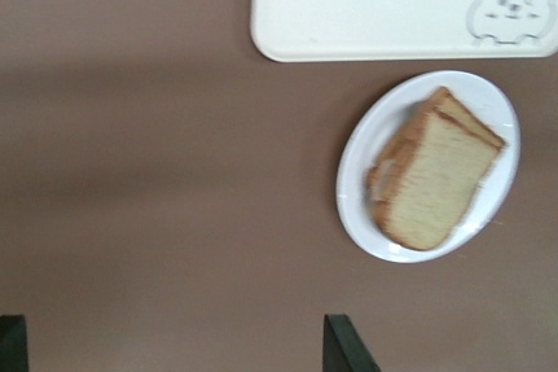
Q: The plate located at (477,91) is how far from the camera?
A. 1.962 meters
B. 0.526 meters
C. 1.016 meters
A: B
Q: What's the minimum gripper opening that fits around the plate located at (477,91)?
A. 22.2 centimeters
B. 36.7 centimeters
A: A
